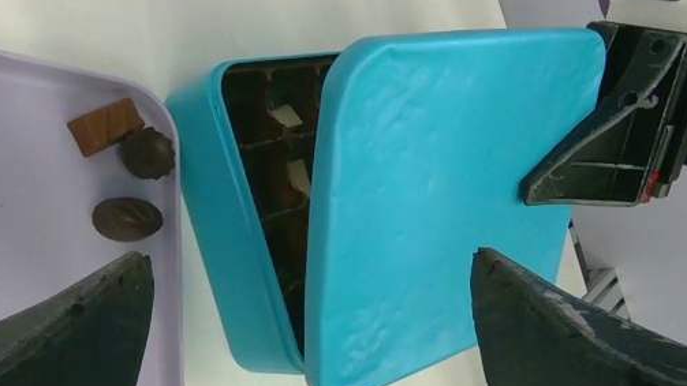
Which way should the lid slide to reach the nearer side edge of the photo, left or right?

right

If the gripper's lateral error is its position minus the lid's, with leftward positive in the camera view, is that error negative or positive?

positive

